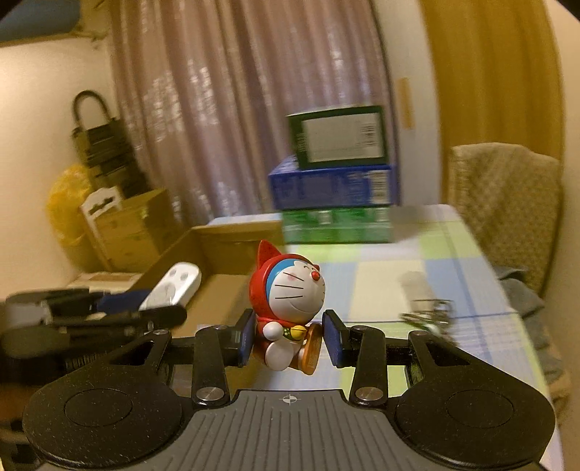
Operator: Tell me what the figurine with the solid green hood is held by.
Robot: The figurine's hood is red and blue, not green, and it is held between the dark gripper's fingertips.
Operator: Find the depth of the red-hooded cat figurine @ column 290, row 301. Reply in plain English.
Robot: The distance from the camera to the red-hooded cat figurine @ column 290, row 301 is 12.7 cm.
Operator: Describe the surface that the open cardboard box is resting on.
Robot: It rests on a table covered with a pale checked cloth.
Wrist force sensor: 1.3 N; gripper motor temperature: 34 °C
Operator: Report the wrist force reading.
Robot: 1.3 N
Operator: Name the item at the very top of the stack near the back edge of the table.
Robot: A green-framed box with a pale front
